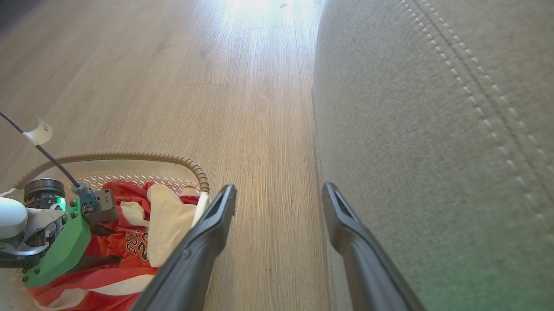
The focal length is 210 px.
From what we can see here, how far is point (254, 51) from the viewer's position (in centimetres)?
67.4

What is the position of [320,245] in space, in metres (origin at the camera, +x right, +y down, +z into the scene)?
(0.075, 0.157, 0.365)

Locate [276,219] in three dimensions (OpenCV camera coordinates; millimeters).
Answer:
(0, 120, 393)

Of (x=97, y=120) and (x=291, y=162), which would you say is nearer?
(x=291, y=162)

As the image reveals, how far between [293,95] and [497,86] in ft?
1.64

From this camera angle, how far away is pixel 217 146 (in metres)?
0.49

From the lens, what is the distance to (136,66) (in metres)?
0.67

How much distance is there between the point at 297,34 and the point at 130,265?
754mm

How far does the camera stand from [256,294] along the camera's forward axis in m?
0.33

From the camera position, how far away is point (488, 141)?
80mm

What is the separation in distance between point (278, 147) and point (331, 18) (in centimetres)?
26.9

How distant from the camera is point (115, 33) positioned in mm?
797

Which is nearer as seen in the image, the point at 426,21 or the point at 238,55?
the point at 426,21

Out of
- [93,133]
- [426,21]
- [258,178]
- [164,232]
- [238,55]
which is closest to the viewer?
[426,21]

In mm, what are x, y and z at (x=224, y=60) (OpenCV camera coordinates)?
(-162, -293, 661)

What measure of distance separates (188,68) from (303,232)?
22.65 inches

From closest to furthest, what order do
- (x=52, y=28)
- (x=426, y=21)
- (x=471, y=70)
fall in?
(x=471, y=70) → (x=426, y=21) → (x=52, y=28)

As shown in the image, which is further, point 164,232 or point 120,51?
point 120,51

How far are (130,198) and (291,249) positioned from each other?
27.1 cm

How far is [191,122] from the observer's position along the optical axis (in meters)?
0.53

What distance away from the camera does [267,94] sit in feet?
1.86

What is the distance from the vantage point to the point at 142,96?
59.3 cm

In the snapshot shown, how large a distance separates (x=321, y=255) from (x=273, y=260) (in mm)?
80
